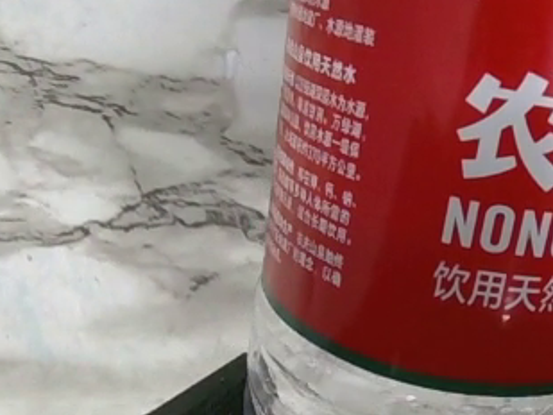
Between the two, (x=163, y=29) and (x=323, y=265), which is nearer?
(x=323, y=265)

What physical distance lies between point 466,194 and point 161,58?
0.379ft

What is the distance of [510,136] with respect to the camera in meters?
0.085

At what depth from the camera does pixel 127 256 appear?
0.207 meters

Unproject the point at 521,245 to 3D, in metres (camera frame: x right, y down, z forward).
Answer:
(0.029, 0.004, 0.089)

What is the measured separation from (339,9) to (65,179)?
4.75 inches

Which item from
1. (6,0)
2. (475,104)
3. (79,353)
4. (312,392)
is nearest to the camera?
(475,104)

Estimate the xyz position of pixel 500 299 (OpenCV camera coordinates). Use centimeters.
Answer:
(2.7, 1.1, 9.1)

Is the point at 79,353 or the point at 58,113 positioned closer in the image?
the point at 58,113

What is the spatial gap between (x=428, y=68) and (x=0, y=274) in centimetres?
15.0

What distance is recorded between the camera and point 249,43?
0.189 m

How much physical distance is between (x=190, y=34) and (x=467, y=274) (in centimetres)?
11.5

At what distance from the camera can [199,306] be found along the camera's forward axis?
214 millimetres

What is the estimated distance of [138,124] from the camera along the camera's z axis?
0.195 meters

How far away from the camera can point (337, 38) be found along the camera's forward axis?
9.4 centimetres

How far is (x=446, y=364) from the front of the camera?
9.5cm

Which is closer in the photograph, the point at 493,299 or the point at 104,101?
the point at 493,299

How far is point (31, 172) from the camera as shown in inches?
7.81

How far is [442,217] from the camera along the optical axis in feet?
0.295

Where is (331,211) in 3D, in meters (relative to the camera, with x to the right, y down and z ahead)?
(0.007, 0.001, 0.098)

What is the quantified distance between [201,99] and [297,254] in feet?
0.314

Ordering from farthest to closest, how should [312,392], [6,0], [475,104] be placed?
[6,0]
[312,392]
[475,104]
